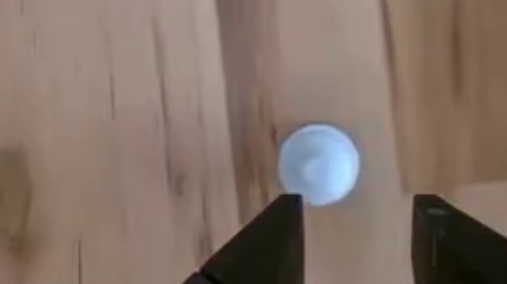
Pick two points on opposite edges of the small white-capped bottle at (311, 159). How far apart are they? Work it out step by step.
Physical size ~ 1.8 cm
Opposite edges: (281, 144), (356, 182)
Apparent size = sqrt((356 - 281)**2 + (182 - 144)**2) = 84 px
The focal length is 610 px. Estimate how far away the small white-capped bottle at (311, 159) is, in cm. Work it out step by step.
Depth = focal length * physical size / apparent size = 610 * 1.8 / 84 = 13.1 cm
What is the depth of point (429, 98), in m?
0.161
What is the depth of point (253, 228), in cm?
8.9
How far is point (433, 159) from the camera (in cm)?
16.0
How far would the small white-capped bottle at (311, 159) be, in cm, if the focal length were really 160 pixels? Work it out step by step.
Depth = focal length * physical size / apparent size = 160 * 1.8 / 84 = 3.4 cm
